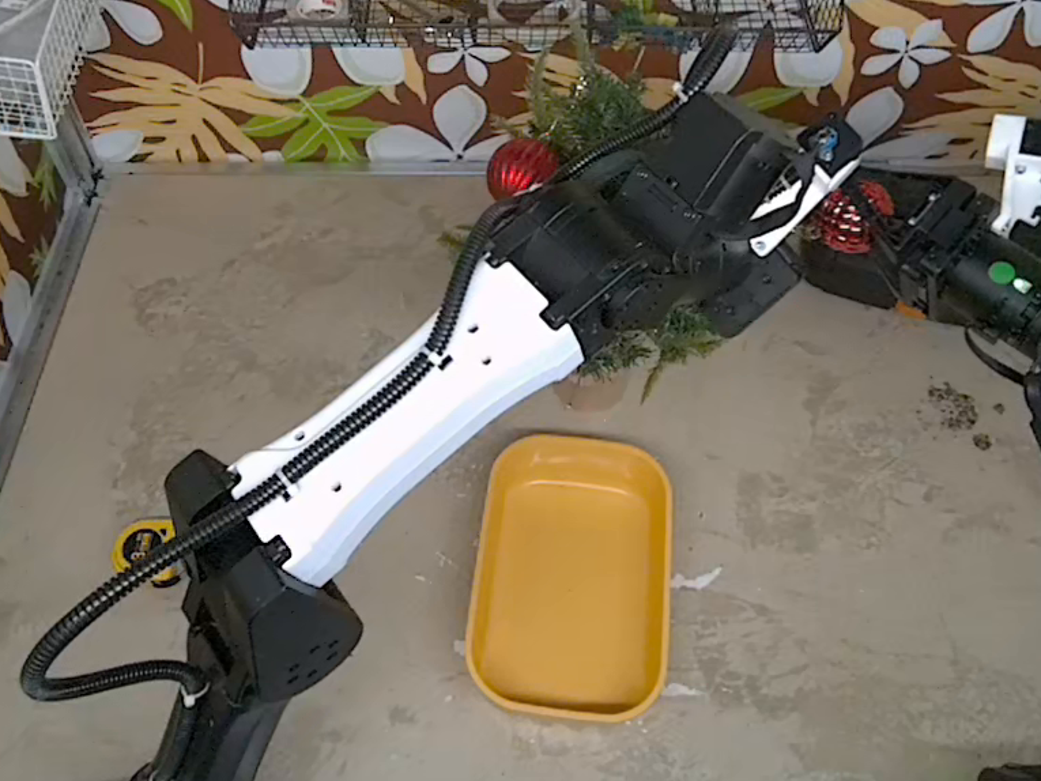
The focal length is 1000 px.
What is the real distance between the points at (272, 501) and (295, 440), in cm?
3.3
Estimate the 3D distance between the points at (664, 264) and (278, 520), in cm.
22.6
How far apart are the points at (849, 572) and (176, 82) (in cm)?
89.9
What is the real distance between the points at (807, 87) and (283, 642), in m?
0.928
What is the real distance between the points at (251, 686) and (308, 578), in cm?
6.9
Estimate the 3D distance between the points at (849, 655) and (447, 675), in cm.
35.0
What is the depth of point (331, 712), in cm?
83.7
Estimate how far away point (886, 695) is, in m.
0.845
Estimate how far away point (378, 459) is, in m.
0.478
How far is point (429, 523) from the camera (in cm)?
93.0
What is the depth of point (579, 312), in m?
0.484
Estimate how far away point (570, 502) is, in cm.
94.4
